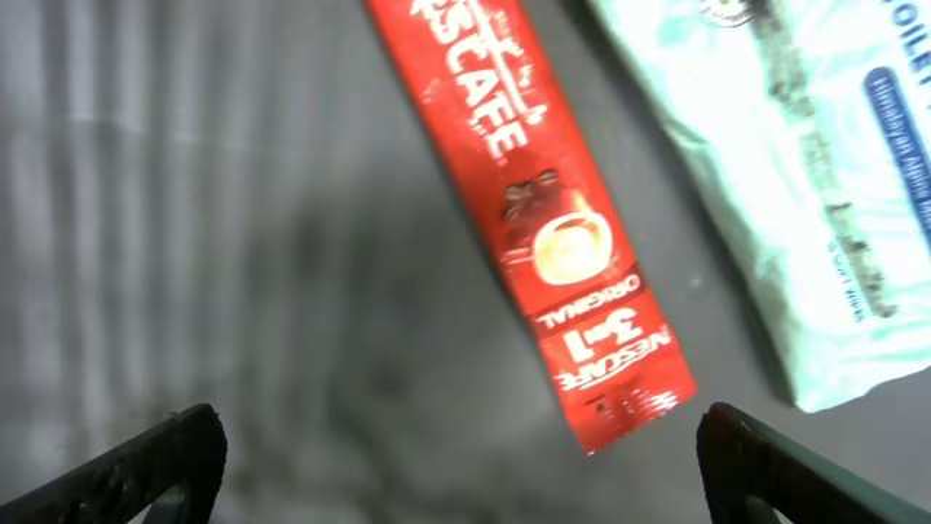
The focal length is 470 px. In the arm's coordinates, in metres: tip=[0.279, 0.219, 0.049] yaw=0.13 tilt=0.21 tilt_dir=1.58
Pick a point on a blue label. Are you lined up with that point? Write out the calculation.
Blue label: pixel (902, 137)
Going straight down, the gripper lands at: (460, 362)
Offset right in the image ≈ 0.081 m
Offset up in the image ≈ 0.058 m
Image right, in the arm's axes = (cos(yaw), sin(yaw)) = (cos(0.13), sin(0.13)) = (0.992, 0.130)
Image up, in the arm's axes = (-sin(yaw), cos(yaw)) = (-0.130, 0.992)
Move = offset right × image right + offset up × image up = 0.081 × (0.992, 0.130) + 0.058 × (-0.130, 0.992) = (0.073, 0.068) m
Target = tip + move = (0.279, 0.219) + (0.073, 0.068) = (0.352, 0.287) m
Length of the move = √(0.073² + 0.068²) = 0.100 m
Lined up (within 0.02 m)? 0.100 ≥ 0.02, so no
